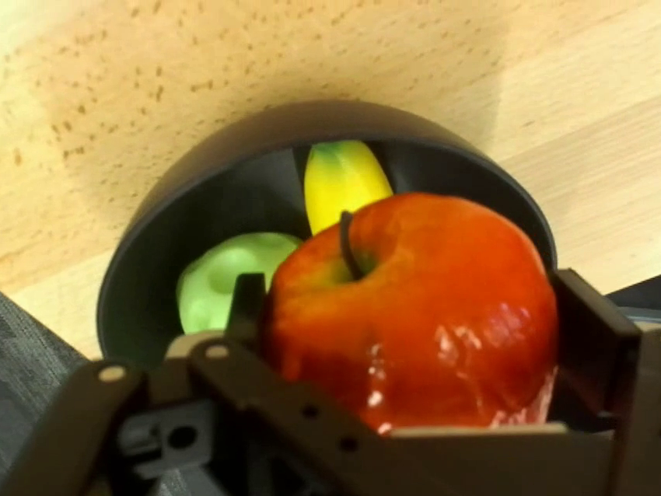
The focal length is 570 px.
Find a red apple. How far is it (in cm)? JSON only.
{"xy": [438, 311], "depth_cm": 12.5}
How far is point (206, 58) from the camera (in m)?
0.200
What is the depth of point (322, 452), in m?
0.082
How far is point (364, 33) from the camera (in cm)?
20.1
